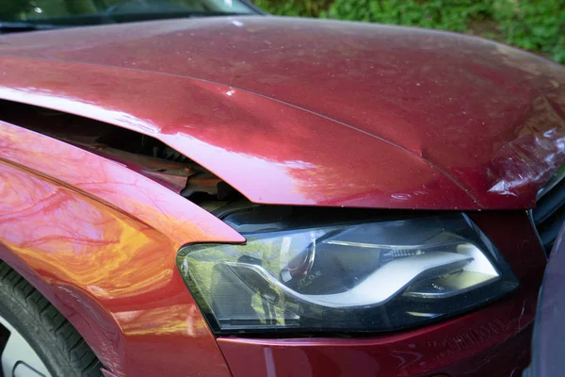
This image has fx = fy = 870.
Q1. Can you tell how far the clear plastic headlight cover is from the camera, in m? Tell me briefly.
A1. The clear plastic headlight cover sits about 1.47 m away.

